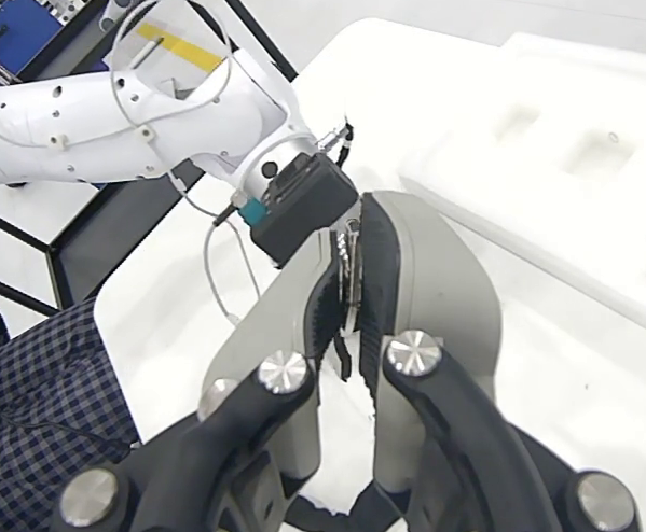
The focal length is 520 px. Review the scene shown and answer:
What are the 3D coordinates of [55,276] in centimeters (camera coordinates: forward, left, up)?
(128.3, 64.8, -2.4)

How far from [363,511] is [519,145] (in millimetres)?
332

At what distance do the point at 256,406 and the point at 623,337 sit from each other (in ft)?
1.19

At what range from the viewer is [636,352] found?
0.35m

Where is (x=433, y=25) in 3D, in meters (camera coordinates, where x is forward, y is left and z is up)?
(1.636, -0.353, 0.804)

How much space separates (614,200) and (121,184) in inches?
51.53

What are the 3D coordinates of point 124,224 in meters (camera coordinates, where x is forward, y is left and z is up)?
(1.284, 0.489, 0.101)

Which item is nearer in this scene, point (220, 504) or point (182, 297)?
point (220, 504)

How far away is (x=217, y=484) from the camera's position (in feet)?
0.24

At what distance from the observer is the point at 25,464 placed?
0.76 m

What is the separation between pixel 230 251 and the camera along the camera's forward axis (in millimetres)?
660

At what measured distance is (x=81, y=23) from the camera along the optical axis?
1.19 m

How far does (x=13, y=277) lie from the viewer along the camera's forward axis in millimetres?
2445

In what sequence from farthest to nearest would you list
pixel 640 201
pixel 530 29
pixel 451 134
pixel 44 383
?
1. pixel 530 29
2. pixel 44 383
3. pixel 451 134
4. pixel 640 201

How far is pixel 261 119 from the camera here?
39.9 cm

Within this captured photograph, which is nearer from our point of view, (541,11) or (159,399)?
(159,399)

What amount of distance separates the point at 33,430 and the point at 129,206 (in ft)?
2.20

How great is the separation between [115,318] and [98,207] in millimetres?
793

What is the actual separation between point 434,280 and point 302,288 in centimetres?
2.7

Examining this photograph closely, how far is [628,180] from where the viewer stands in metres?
0.38

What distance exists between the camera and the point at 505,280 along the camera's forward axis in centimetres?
43.3

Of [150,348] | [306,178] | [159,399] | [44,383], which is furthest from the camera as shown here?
[44,383]

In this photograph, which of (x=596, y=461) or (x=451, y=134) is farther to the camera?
(x=451, y=134)
